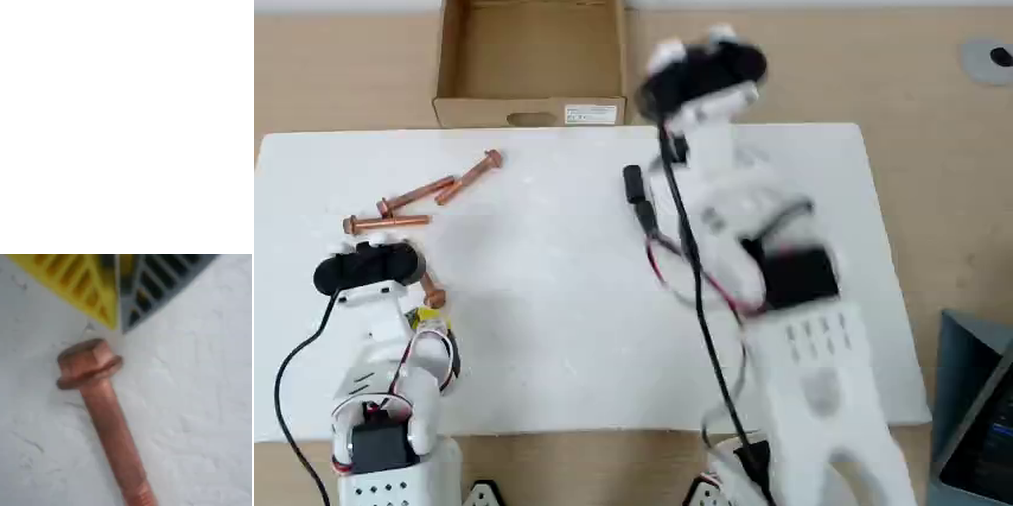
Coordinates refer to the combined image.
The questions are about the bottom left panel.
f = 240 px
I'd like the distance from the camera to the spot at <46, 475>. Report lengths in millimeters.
Approximately 140 millimeters.
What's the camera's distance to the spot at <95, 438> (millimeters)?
About 143 millimeters.
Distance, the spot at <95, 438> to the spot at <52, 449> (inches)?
Looks like 1 inch.
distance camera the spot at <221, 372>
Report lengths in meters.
It's about 0.15 meters away.
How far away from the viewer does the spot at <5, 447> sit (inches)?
Its depth is about 6 inches.
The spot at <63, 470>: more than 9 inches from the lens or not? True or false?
false
